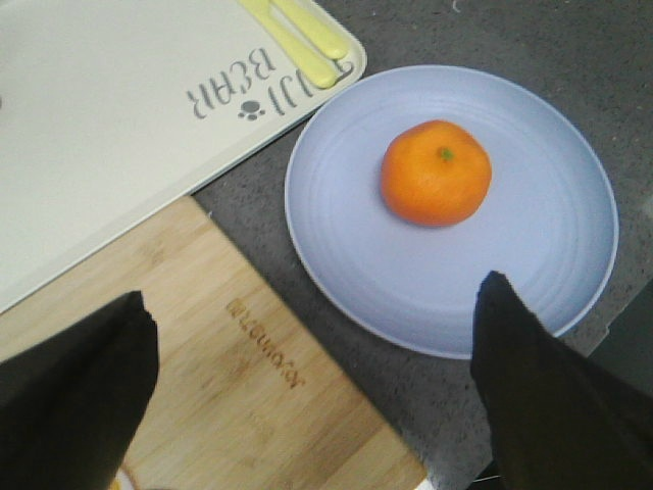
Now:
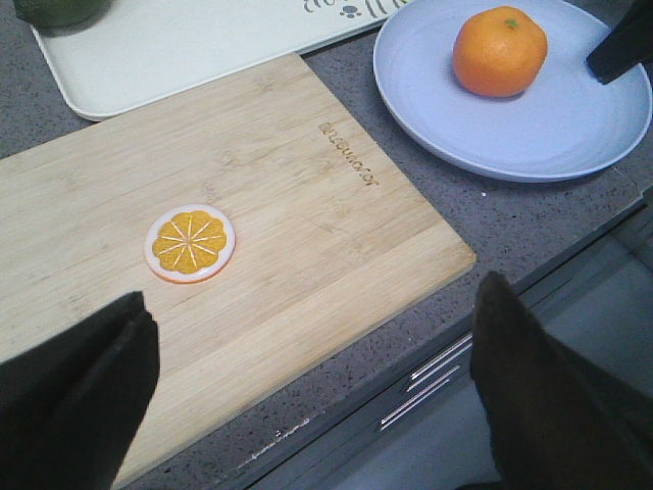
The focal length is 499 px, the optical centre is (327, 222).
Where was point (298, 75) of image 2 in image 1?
[194, 231]
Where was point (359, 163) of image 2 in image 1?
[279, 356]
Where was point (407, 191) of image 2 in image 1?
[339, 387]
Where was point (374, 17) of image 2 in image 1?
[281, 115]
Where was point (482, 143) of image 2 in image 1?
[421, 289]
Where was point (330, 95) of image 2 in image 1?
[235, 255]
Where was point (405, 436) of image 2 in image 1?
hidden
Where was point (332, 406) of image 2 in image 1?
out of view
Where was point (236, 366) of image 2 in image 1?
out of view
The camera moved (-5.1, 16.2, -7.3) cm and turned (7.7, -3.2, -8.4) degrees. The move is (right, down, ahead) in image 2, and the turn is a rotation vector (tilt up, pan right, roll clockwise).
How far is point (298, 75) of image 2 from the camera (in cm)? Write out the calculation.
Same point in image 1: (194, 231)
Lens distortion: small
With the camera's turn undone = (194, 231) rotated by (-7.7, 3.2, 8.4) degrees = (218, 280)
Parallax in y = 280 - 75 = 205 px
Pixels from centre = 280 - 222 = 58 px
Depth = (focal length * move down - pixels from centre * move ahead) / parallax = (499 * 16.2 - 58 * (-7.3)) / 205 = (8083.8 - (-423.4)) / 205 = 8507.2 / 205 = 41.5 cm
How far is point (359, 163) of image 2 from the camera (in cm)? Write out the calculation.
Same point in image 1: (279, 356)
Lens distortion: small
With the camera's turn undone = (279, 356) rotated by (-7.7, 3.2, 8.4) degrees = (281, 423)
Parallax in y = 423 - 163 = 260 px
Pixels from centre = 423 - 222 = 201 px
Depth = (focal length * move down - pixels from centre * move ahead) / parallax = (499 * 16.2 - 201 * (-7.3)) / 260 = (8083.8 - (-1467.3)) / 260 = 9551.1 / 260 = 36.7 cm
